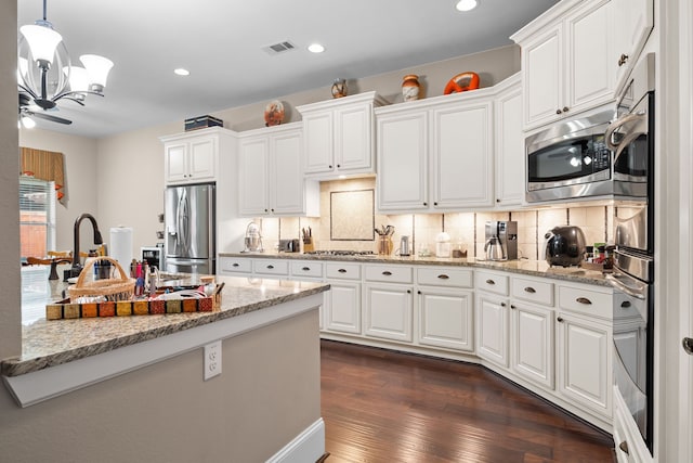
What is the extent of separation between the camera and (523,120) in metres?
2.85

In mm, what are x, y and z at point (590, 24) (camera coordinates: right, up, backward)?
(1551, 1314, -2330)

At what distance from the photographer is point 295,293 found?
5.48 feet

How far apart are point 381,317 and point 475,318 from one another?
87cm

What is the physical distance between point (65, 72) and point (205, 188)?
2306 mm

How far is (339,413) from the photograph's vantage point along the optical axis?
236cm

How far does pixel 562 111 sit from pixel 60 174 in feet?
23.8

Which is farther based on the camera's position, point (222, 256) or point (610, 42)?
point (222, 256)

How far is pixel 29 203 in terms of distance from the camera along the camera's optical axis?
5.86 m

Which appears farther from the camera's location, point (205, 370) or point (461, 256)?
point (461, 256)

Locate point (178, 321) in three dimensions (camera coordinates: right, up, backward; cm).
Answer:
(-53, -28, -115)

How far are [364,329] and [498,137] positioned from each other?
2174 millimetres

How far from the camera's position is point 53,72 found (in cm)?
367

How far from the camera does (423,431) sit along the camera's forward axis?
7.02 ft

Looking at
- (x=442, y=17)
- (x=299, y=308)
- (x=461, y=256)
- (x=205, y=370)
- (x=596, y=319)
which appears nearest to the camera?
(x=205, y=370)

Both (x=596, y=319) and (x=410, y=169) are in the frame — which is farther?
(x=410, y=169)

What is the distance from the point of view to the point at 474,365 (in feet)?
10.3

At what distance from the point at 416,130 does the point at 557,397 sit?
2502 millimetres

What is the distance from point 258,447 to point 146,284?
31.7 inches

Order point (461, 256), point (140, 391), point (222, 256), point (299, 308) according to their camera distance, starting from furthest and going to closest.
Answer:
point (222, 256) > point (461, 256) > point (299, 308) > point (140, 391)

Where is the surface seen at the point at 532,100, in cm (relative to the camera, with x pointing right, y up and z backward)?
(140, 99, -277)

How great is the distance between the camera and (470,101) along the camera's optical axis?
11.0ft

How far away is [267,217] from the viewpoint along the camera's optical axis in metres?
4.70
